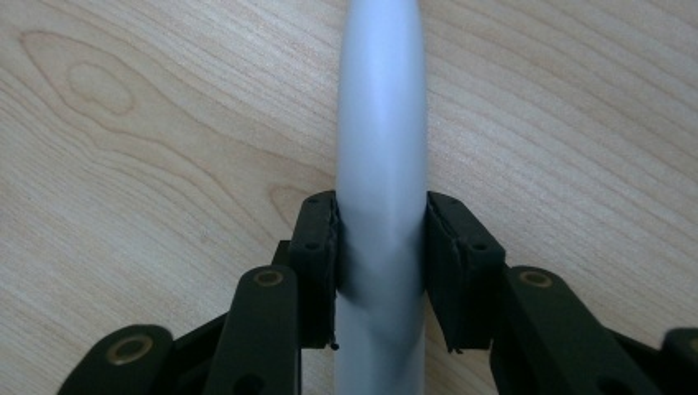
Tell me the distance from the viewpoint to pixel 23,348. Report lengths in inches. about 4.8 in
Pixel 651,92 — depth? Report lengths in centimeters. about 10.4 cm
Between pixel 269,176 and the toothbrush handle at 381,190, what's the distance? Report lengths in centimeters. about 4.5 cm
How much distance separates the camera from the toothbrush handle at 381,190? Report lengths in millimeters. about 83 mm
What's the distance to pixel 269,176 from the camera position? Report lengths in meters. about 0.114 m
